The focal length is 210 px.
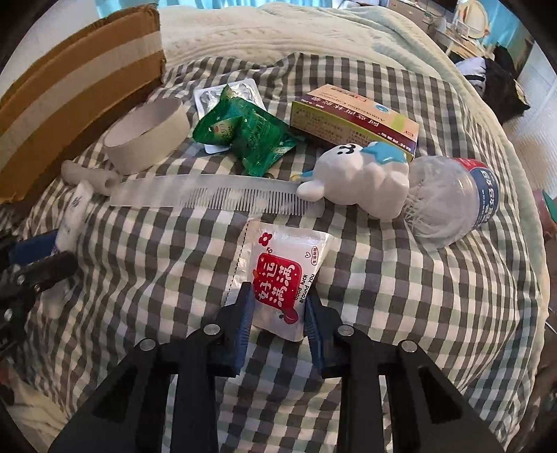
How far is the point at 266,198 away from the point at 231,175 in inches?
1.30

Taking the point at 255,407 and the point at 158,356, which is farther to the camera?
the point at 255,407

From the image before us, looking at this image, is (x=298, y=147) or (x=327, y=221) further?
(x=298, y=147)

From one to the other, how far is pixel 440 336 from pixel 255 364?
11.6cm

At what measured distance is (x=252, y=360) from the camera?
10.9 centimetres

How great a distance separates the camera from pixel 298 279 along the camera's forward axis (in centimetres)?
10.3

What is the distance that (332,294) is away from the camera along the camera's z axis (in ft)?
0.366

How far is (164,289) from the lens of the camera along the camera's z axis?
116 millimetres

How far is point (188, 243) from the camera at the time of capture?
12.8 centimetres

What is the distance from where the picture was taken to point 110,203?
0.140 meters

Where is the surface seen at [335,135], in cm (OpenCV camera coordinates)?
(4.6, -8.0, 15.6)

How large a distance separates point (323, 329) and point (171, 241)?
10.5 centimetres

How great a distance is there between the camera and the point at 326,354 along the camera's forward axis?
0.223ft

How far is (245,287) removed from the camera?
10.6 cm

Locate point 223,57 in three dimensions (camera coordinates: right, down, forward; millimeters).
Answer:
(-79, -258, 226)

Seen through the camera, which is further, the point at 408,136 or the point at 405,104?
the point at 405,104

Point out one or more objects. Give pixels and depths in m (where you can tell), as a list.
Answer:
- blister pack [226, 95]
- green wrapper [250, 136]: 0.157 m
- plastic bottle [452, 199]
- medicine box [355, 122]: 0.139 m
- translucent comb [219, 194]: 0.144 m

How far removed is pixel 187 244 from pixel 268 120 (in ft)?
0.386
